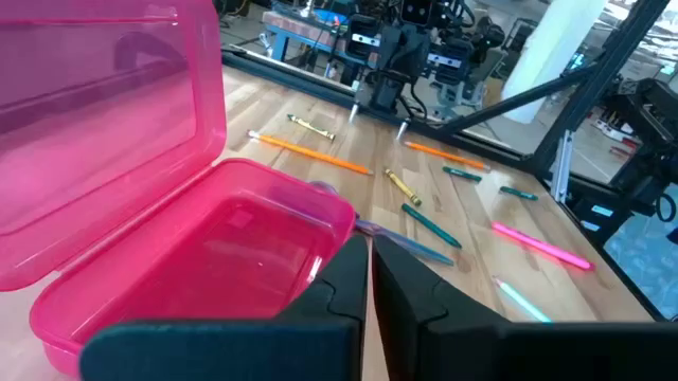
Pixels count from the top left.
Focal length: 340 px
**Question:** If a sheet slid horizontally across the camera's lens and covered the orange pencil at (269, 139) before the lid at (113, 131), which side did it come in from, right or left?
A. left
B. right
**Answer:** B. right

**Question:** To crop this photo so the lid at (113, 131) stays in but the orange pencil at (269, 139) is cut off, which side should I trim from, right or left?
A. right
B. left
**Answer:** A. right

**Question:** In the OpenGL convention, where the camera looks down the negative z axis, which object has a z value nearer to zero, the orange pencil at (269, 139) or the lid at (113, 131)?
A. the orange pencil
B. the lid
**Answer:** B. the lid

